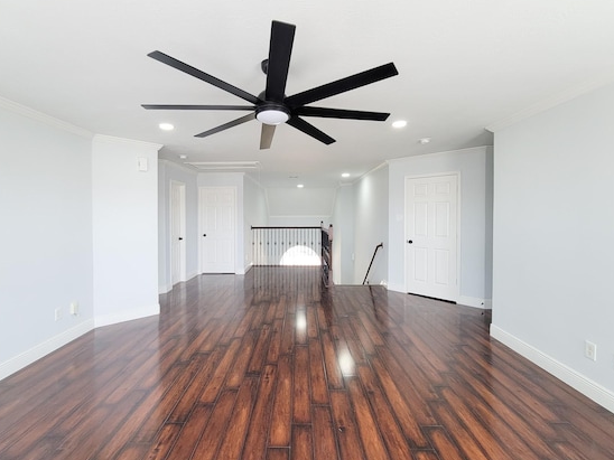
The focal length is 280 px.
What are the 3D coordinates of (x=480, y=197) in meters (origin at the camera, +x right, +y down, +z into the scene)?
(2.62, -0.50, 4.46)

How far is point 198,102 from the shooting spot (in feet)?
7.92

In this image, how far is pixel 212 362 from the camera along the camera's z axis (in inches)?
105

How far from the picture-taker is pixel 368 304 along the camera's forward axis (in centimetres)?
453

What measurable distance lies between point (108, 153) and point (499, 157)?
15.7 ft

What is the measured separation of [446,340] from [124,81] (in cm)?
401

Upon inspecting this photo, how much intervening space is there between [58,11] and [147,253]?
304 centimetres

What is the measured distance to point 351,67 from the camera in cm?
194

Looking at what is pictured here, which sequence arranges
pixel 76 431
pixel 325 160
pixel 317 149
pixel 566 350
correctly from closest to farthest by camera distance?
pixel 76 431 < pixel 566 350 < pixel 317 149 < pixel 325 160

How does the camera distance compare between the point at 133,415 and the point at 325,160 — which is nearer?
the point at 133,415

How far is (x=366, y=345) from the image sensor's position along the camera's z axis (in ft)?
10.2

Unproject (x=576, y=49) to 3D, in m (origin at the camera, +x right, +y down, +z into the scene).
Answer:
(1.69, -1.14, 1.87)

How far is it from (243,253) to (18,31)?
18.2 feet

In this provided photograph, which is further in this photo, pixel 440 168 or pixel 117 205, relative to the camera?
pixel 440 168

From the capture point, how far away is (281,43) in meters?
1.20

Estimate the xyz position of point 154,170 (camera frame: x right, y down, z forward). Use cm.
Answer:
(-216, -84, 376)

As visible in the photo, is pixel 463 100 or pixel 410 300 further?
pixel 410 300

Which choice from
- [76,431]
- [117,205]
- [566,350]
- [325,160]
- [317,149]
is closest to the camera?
[76,431]

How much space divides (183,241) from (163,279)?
3.87ft

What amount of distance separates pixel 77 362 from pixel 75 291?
903 millimetres

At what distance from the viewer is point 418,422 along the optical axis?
1974 mm

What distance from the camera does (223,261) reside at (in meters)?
6.68

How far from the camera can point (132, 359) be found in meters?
2.68
